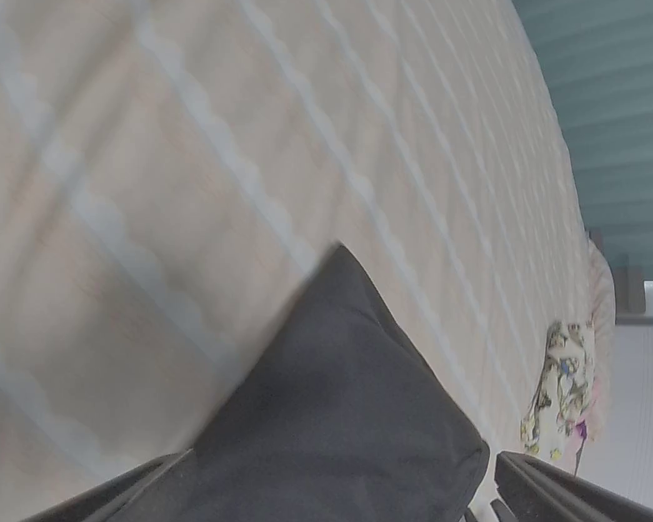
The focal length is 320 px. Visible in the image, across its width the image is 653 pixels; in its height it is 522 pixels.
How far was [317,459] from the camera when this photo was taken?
16.4 centimetres

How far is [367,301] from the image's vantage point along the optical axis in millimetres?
205

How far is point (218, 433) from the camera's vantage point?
5.31 inches

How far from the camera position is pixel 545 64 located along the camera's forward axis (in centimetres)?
109.3

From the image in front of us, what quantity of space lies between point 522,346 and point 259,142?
1.612ft

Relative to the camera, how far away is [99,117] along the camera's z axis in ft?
0.422

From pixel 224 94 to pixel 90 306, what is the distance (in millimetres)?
131

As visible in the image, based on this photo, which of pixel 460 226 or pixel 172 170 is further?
pixel 460 226

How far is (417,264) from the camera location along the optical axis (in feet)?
0.917

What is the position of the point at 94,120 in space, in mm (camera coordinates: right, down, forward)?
(-106, -67, 127)

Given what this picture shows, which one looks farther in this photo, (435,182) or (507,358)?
(507,358)

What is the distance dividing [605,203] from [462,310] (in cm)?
158.4

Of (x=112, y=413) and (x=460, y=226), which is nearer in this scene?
(x=112, y=413)

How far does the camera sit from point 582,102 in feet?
3.564

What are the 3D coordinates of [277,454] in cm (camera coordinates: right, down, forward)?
(-2.7, 10.0, 15.0)

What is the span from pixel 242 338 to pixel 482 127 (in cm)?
42.8

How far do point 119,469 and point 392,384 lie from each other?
0.172 metres

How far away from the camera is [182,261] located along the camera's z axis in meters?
0.151

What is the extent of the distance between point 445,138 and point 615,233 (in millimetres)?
1680

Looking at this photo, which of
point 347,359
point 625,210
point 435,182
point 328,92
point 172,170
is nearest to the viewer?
point 172,170

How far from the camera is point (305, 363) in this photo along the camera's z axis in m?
0.171

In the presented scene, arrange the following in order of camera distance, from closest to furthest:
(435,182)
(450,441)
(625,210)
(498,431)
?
(450,441)
(435,182)
(498,431)
(625,210)

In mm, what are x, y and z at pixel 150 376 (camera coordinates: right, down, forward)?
(-82, 51, 133)
